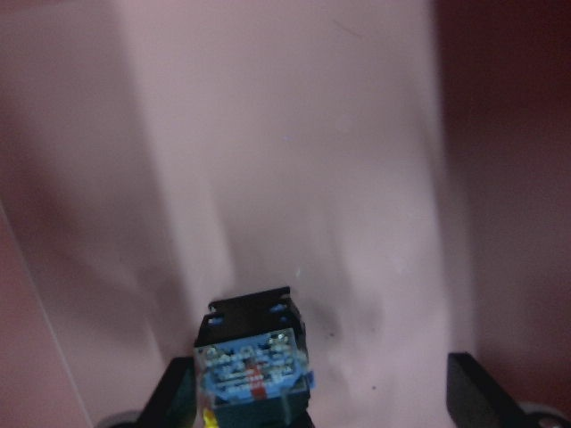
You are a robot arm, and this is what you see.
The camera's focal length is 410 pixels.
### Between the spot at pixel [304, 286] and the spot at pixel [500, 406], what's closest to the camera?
The spot at pixel [500, 406].

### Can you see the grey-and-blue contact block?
Yes.

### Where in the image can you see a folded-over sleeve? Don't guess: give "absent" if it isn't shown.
absent

